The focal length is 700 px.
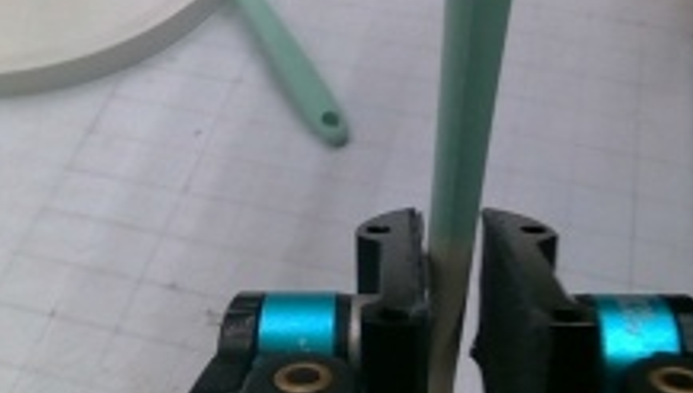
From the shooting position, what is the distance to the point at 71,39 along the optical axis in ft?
0.980

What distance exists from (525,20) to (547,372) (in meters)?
0.266

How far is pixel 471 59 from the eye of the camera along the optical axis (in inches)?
3.47

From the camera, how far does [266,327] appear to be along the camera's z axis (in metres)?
0.083

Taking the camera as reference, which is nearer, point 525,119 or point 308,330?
point 308,330

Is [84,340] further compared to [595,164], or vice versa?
[595,164]

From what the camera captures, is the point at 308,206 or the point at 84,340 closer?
the point at 84,340

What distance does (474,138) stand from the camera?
0.093 m

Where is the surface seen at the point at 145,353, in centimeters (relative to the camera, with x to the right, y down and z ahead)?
(-6.5, 5.1, 22.8)

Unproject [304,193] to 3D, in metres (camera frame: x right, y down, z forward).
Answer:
(-0.015, -0.001, 0.263)

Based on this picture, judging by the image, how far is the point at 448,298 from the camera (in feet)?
0.334

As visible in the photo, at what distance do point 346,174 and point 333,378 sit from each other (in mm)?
199

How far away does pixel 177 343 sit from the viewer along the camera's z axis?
22.9 cm

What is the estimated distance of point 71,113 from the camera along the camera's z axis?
0.952ft

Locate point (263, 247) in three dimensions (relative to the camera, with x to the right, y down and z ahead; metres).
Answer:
(-0.029, 0.018, 0.249)

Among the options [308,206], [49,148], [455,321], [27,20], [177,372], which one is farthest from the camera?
[27,20]

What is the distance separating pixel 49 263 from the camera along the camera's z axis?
0.817ft

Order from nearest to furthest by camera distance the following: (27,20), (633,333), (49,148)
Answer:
(633,333) < (49,148) < (27,20)

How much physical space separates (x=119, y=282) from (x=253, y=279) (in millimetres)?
46

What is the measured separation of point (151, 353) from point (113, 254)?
43mm

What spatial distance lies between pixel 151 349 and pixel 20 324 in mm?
47

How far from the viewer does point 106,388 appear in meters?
0.221

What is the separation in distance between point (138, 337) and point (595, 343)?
0.608ft
